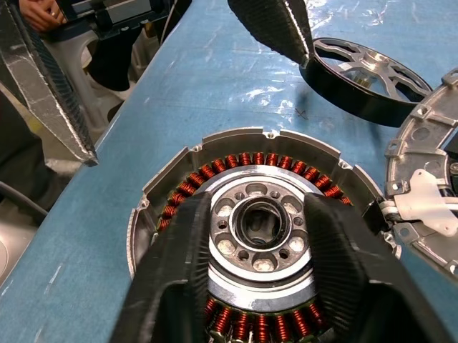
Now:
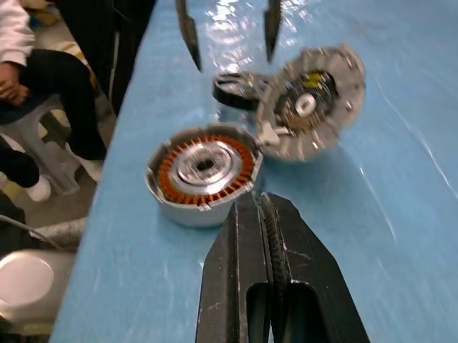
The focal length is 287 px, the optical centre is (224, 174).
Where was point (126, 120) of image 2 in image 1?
[151, 76]
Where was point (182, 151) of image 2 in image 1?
[223, 173]
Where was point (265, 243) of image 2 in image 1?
on the gripper
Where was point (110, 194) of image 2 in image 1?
[79, 205]
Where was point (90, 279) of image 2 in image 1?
out of view
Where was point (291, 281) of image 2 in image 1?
on the gripper
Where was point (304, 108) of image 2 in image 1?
out of view
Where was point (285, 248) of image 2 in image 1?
on the gripper
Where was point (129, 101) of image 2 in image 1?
[167, 47]
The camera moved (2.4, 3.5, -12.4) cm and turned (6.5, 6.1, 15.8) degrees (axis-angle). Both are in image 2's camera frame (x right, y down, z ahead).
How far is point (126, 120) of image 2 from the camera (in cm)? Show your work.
In image 1: (151, 76)
Lens distortion: small
With the camera's turn undone = (151, 76) rotated by (-6.5, -6.1, -15.8) degrees = (100, 136)
Shift in x = 100 - 126 = -26 px
Pixels from centre = 100 - 224 = -124 px
Depth = (focal length × move right - pixels from centre × move ahead) / shift = (287 × 2.4 - (-124) × (-12.4)) / (-26) = (688.8 - 1537.6) / (-26) = -848.8 / (-26) = 32.6 cm
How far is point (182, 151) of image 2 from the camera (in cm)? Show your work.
In image 1: (223, 173)
Lens distortion: small
With the camera's turn undone = (223, 173) rotated by (-6.5, -6.1, -15.8) degrees = (197, 210)
Shift in y = 210 - 151 = 59 px
Pixels from centre = 210 - 174 = 36 px
Depth = (focal length × move down - pixels from centre × move ahead) / shift = (287 × 3.5 - 36 × (-12.4)) / 59 = (1004.5 - (-446.4)) / 59 = 1450.9 / 59 = 24.6 cm
